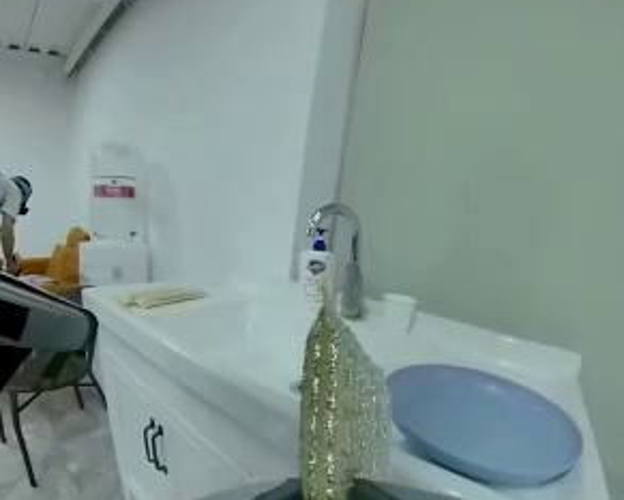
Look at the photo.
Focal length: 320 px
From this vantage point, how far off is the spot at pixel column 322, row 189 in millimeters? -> 1009
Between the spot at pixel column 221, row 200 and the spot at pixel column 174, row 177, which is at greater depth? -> spot at pixel column 174, row 177
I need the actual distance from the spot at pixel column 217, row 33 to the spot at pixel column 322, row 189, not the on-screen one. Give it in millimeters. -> 874
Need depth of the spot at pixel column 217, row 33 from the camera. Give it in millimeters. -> 1259
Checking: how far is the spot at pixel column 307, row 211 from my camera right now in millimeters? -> 979
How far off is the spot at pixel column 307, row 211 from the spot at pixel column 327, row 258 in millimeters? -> 250
